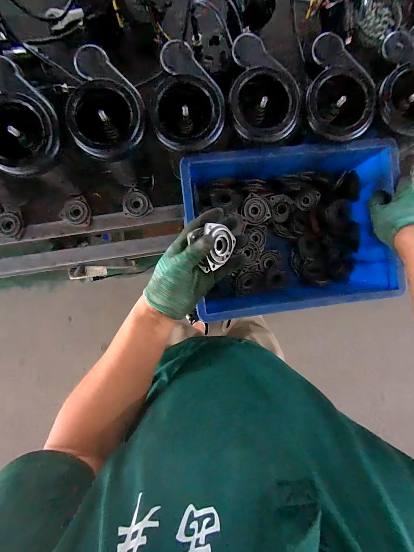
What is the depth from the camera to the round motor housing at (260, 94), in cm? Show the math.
Edge pixels: (258, 36), (251, 142)
Actual size across the view ≈ 17.7 cm
Size in pixels = √((258 − 251)² + (142 − 36)²) = 106 px
Focal length ≈ 240 px
Distance from the camera = focal length × actual size / size in pixels = 240 × 17.7 / 106 = 40.1 cm
